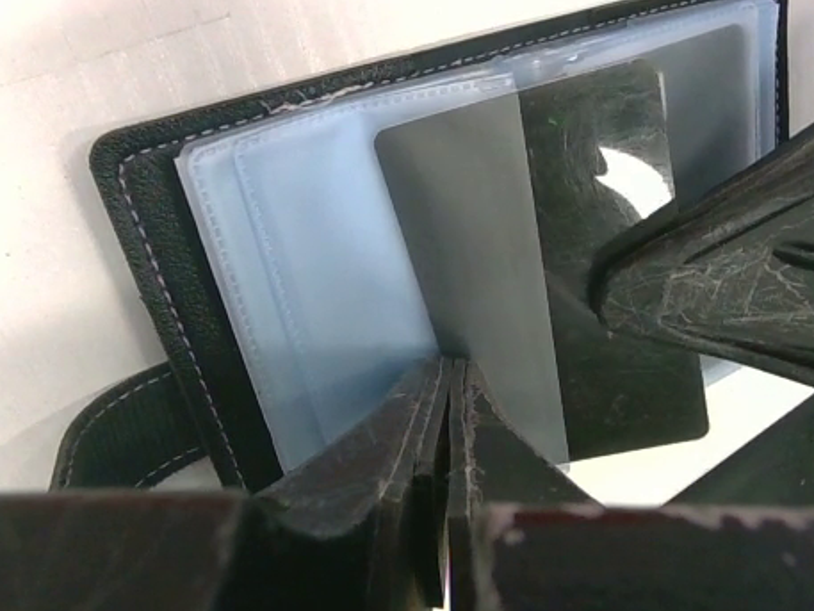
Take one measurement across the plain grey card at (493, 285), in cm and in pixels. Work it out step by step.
Real span ≈ 2.6 cm
Opposite edges: (422, 296), (544, 278)
Span in pixels = √((544 - 422)² + (296 - 278)²) = 123 px
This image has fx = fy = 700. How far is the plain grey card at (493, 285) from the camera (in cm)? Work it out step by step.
Distance = focal length × real span / span in pixels = 700 × 2.6 / 123 = 14.8 cm
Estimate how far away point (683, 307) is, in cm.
13.6
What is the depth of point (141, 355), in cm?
12.2
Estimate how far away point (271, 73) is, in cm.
11.9
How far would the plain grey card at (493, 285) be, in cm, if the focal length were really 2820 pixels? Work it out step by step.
Distance = focal length × real span / span in pixels = 2820 × 2.6 / 123 = 59.6 cm
